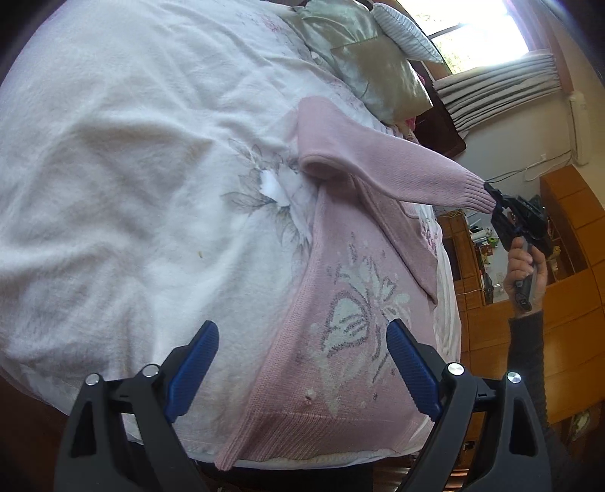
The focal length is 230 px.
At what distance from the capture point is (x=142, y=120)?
0.117 metres

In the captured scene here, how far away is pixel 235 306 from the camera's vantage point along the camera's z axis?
0.164 m

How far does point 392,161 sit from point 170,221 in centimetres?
29.1

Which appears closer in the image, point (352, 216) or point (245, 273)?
point (245, 273)

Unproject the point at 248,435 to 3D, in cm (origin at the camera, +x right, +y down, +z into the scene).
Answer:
(-4.2, 14.2, 13.8)

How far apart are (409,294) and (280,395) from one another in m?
0.334

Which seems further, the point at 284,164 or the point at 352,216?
the point at 352,216

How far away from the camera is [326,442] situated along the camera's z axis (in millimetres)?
199

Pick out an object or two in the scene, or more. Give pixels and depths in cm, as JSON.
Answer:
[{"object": "bed", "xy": [132, 189], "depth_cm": 11.9}, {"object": "pink sweater", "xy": [363, 303], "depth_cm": 28.3}]

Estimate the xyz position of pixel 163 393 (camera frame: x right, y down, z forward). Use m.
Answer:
(-0.047, 0.047, 0.058)

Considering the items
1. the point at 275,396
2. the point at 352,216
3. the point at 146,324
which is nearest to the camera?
the point at 146,324

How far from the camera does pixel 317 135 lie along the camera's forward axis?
275 millimetres

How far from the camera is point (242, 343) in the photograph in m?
0.161

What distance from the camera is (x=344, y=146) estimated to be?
0.285 metres

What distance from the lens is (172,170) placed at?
0.144 metres

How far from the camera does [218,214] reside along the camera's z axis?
171mm

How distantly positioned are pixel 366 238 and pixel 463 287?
1999 millimetres

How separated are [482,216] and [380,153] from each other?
2.707m
